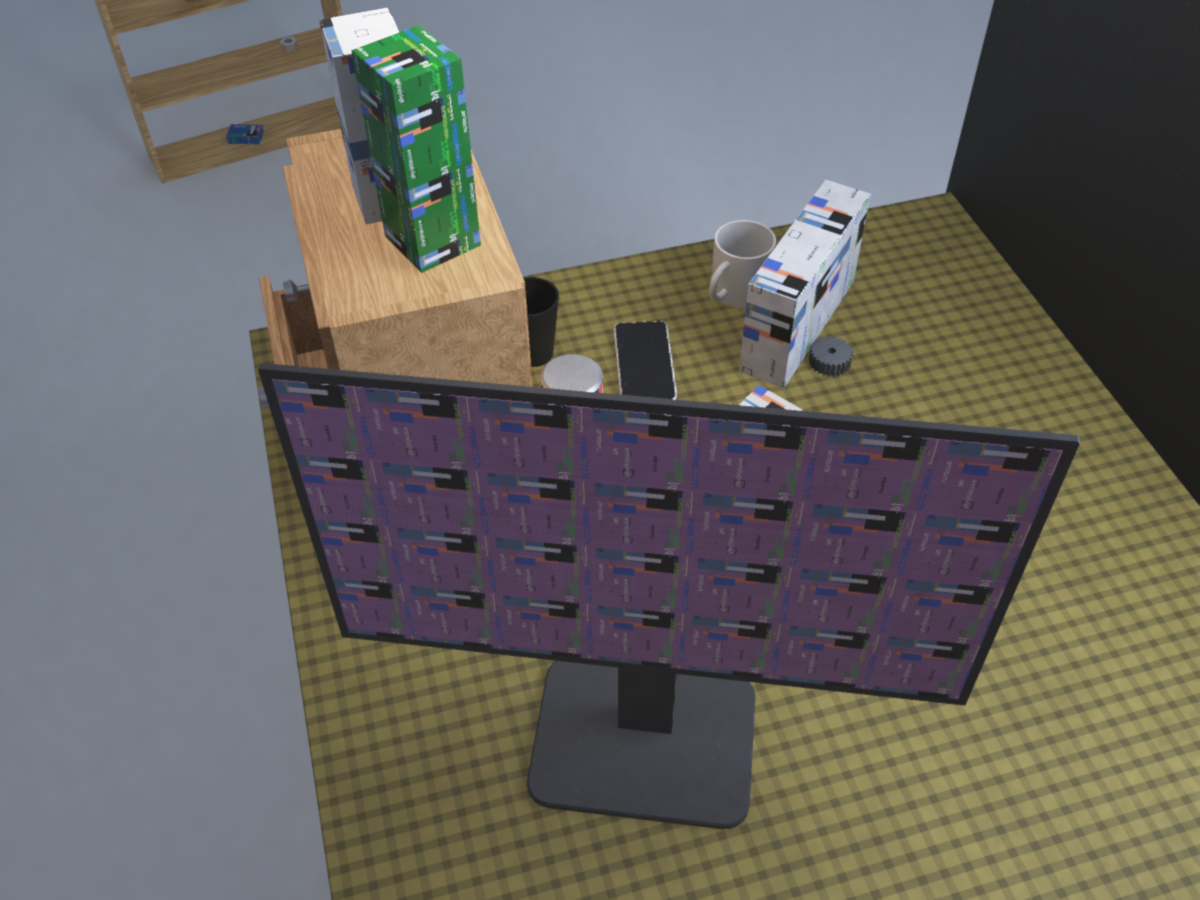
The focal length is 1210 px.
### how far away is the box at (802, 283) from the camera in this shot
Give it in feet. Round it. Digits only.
5

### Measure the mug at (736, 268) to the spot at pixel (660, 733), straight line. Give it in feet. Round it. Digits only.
2

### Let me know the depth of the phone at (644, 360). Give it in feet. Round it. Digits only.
5

